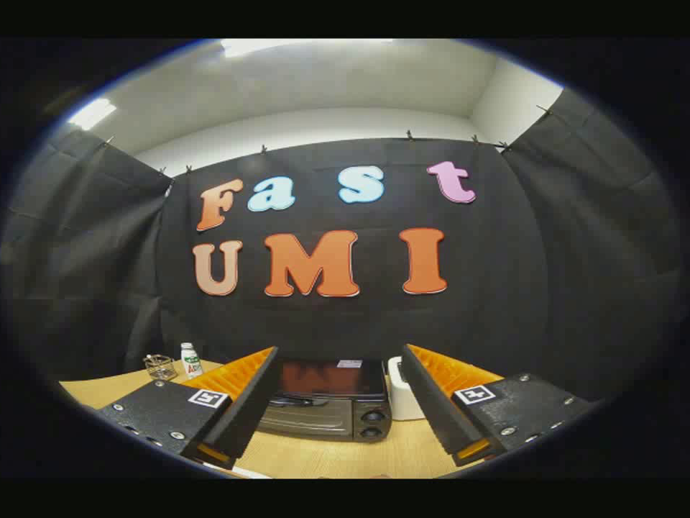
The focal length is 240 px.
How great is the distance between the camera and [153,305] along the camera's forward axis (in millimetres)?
913

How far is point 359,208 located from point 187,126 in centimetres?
216.6

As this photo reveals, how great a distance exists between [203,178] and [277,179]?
502mm

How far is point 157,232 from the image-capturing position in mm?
994

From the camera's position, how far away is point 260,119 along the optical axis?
155.9 centimetres

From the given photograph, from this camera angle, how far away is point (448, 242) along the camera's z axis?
854mm

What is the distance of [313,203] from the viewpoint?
37.58 inches

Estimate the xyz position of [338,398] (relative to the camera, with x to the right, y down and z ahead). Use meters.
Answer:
(-0.008, 0.245, 0.300)

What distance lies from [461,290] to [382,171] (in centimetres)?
65.1

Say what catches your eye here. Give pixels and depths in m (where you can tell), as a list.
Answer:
- green label [190,360]: 0.530 m
- black toaster oven [329,401]: 0.298 m
- white toaster [403,394]: 0.352 m
- wooden table [378,453]
- small glass dish [160,367]

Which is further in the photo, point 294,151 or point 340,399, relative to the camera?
point 294,151

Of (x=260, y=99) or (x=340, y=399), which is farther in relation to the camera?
(x=260, y=99)

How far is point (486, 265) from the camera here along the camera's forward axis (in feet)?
2.679

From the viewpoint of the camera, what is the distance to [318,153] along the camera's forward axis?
3.370 feet

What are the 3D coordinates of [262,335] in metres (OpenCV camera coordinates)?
(-0.334, 0.354, 0.867)

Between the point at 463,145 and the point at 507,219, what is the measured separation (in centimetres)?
49.5

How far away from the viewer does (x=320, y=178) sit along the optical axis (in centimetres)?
98.2

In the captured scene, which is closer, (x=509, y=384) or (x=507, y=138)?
(x=509, y=384)
